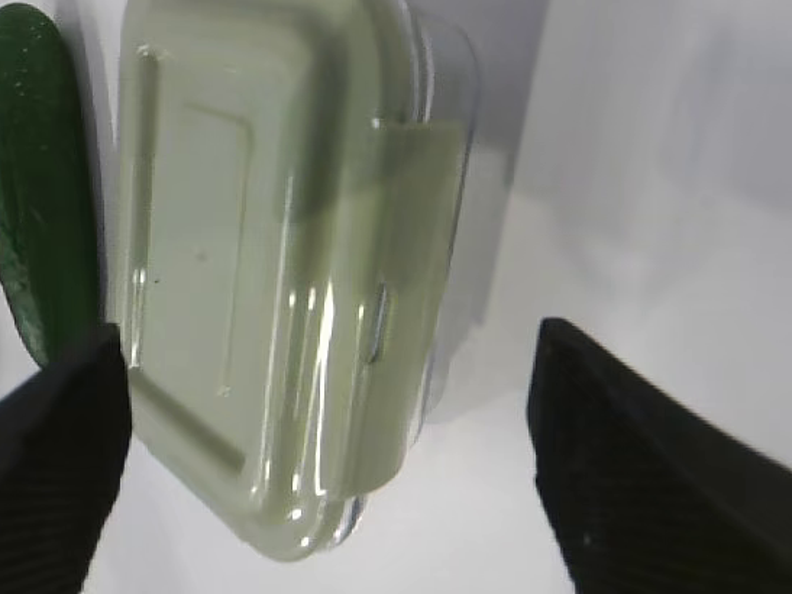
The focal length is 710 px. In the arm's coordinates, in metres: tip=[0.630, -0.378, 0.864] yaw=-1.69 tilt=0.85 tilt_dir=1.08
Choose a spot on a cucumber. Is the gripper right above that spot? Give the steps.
Cucumber: pixel (28, 105)
Where the gripper would land: (548, 291)
Offset right in the picture ≈ -0.237 m
Offset up in the picture ≈ 0.046 m
Picture right, in the arm's axes = (cos(yaw), sin(yaw)) = (cos(-1.69), sin(-1.69)) = (-0.119, -0.993)
Picture up, in the arm's axes = (-sin(yaw), cos(yaw)) = (0.993, -0.119)
Move = offset right × picture right + offset up × picture up = -0.237 × (-0.119, -0.993) + 0.046 × (0.993, -0.119) = (0.074, 0.230) m
Goal = tip + move = (0.630, -0.378) + (0.074, 0.230) = (0.704, -0.148) m
Distance to move = √(0.074² + 0.230²) = 0.242 m
Lined up (within 0.02 m)? 0.242 ≥ 0.02, so no
